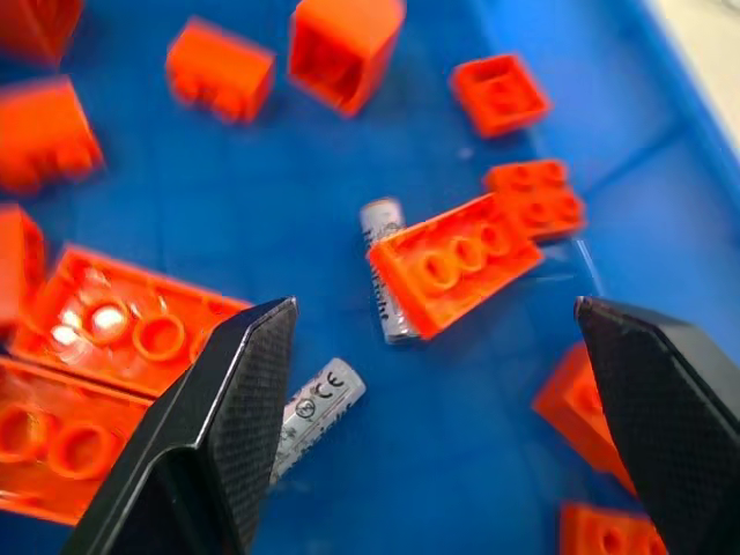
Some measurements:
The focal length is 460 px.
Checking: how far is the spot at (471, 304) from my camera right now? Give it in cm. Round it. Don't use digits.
thirteen centimetres
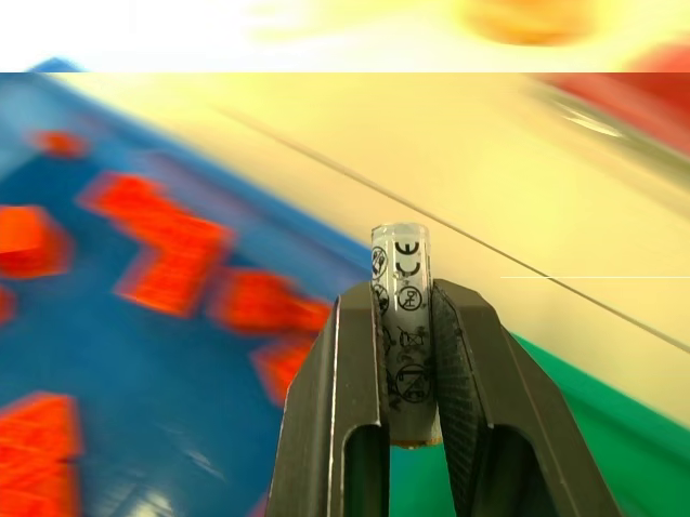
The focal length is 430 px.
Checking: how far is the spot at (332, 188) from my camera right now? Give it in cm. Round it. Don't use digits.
twenty-seven centimetres
